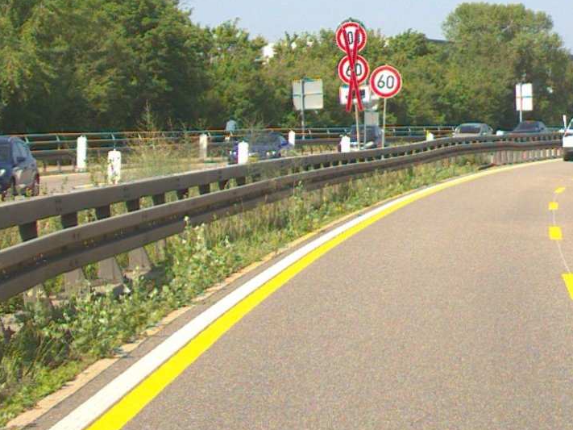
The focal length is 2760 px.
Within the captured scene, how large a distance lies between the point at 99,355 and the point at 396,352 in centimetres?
195

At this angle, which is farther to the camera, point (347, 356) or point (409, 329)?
point (409, 329)

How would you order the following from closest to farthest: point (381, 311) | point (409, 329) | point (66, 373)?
1. point (66, 373)
2. point (409, 329)
3. point (381, 311)

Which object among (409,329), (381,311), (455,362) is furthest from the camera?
(381,311)

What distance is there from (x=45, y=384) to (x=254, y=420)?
70.7 inches

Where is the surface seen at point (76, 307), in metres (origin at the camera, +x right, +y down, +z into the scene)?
(-1.33, 0.59, 17.73)

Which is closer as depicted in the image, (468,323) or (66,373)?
(66,373)

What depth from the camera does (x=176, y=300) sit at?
20988 millimetres

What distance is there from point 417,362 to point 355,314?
12.0 feet

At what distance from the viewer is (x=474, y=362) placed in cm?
1695

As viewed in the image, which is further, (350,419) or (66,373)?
(66,373)

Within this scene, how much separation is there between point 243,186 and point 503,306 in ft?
39.4

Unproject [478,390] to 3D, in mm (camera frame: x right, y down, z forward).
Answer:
(1061, 962, 15250)

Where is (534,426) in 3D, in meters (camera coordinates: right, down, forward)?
(1.21, 1.03, 13.48)

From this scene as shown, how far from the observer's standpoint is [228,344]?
18.0 metres

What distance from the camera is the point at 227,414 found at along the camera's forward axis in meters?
14.0

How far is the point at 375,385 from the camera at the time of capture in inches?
610

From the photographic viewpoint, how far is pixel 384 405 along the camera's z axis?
14584 millimetres

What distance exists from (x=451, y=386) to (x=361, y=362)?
57.0 inches

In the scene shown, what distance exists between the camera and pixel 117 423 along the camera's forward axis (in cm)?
1352

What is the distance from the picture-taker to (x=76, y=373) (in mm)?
15334

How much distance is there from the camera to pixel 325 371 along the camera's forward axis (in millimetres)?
16242

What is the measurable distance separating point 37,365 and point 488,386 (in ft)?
8.25
